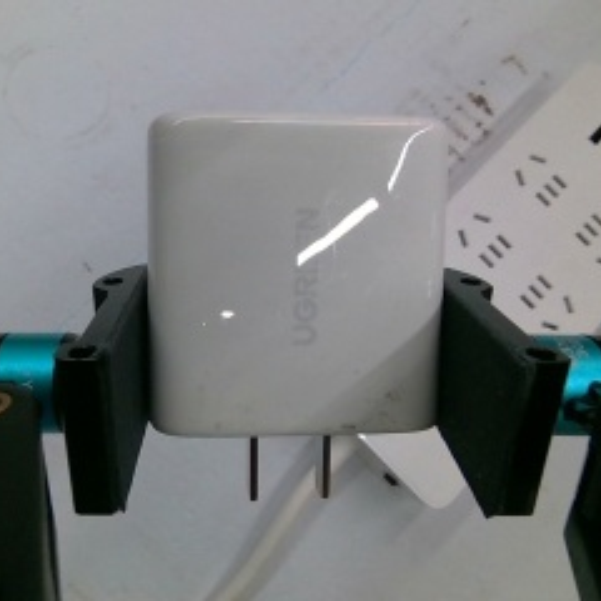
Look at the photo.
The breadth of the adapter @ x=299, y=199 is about 5 centimeters.
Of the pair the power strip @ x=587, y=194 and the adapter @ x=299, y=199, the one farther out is the power strip.
